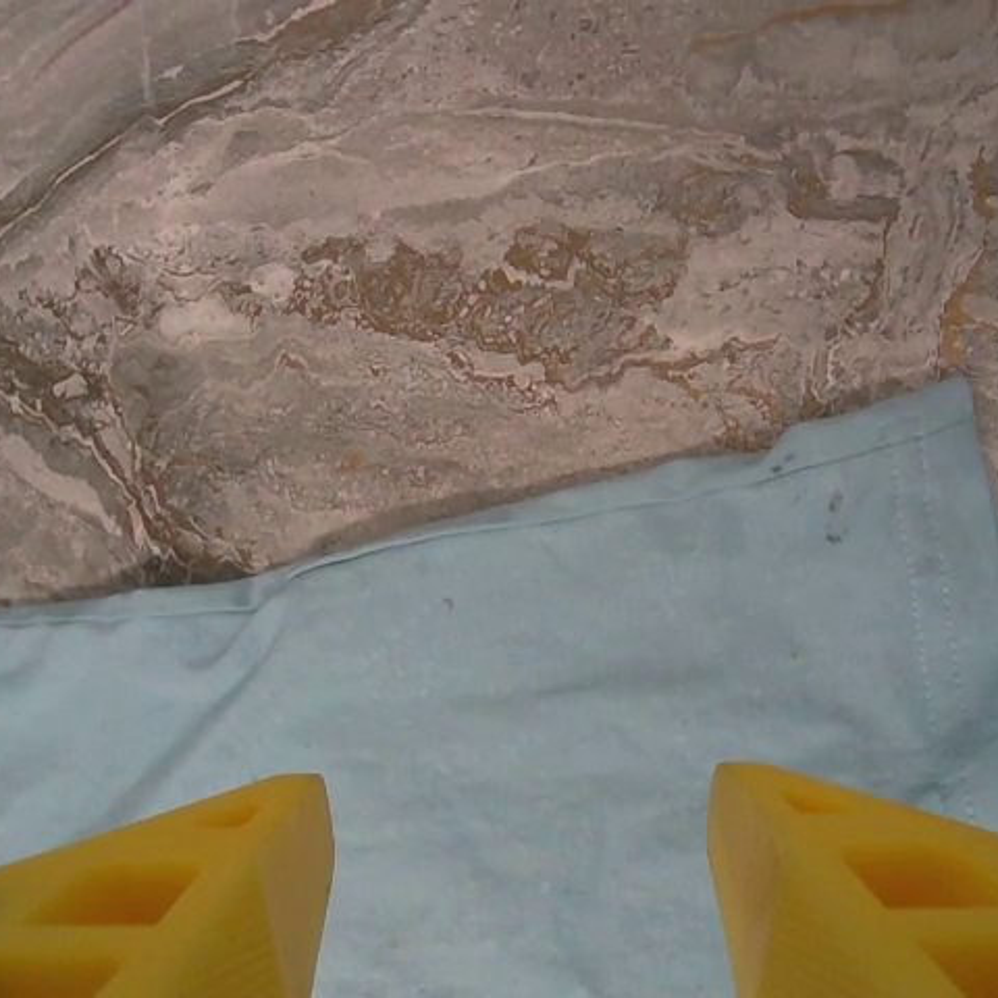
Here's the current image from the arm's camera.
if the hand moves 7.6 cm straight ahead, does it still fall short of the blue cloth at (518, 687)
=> yes
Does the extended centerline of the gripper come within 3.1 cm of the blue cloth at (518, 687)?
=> no
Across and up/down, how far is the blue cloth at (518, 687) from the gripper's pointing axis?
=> right: 0.2 cm, down: 6.9 cm
